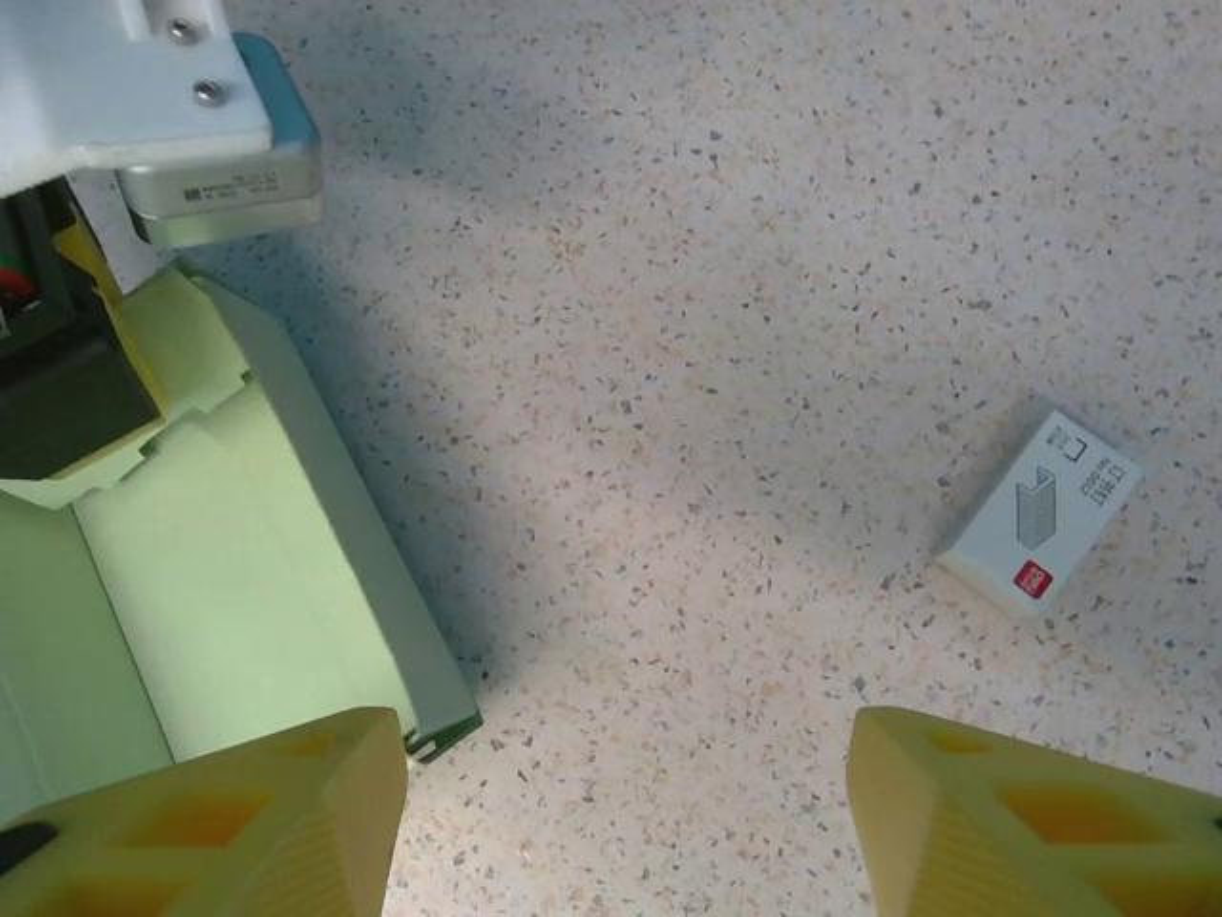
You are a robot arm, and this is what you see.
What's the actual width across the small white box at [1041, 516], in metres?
0.030

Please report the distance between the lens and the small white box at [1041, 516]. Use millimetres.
212

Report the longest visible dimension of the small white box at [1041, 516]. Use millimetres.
56

